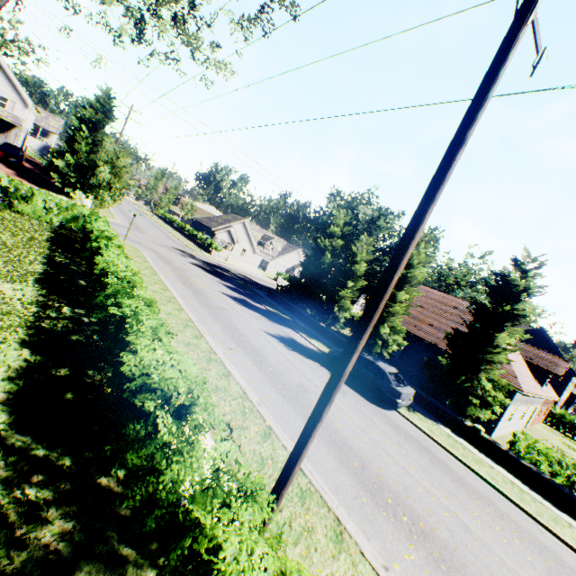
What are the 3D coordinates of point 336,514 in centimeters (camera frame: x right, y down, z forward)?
(101, 472, 601)

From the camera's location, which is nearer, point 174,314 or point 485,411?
point 174,314

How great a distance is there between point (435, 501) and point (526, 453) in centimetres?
900

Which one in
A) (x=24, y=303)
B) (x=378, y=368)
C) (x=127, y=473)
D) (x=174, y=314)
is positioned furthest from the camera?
(x=378, y=368)

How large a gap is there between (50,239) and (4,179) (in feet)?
15.5

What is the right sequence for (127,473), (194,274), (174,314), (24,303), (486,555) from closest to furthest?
(127,473) → (486,555) → (24,303) → (174,314) → (194,274)

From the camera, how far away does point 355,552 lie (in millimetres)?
5344

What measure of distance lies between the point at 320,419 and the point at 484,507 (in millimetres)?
9361

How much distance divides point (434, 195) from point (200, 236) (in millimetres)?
46800

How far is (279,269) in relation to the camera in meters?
62.3

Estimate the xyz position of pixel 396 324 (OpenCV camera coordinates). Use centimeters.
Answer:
(804, 270, 2134)

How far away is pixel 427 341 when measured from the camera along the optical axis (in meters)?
21.1

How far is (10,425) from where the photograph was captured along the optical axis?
15.6 feet

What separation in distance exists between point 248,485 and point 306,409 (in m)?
6.80

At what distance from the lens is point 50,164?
95.2 ft

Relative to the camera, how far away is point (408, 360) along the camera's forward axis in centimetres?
2192

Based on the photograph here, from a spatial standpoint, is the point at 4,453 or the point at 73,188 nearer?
the point at 4,453

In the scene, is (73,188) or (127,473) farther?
(73,188)

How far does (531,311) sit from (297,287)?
17.6 m

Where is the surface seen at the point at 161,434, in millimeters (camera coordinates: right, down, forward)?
(-1671, 1933, 3807)

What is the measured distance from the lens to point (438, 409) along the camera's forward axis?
632 inches

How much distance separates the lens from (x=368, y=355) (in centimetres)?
1569

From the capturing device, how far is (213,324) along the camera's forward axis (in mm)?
14117
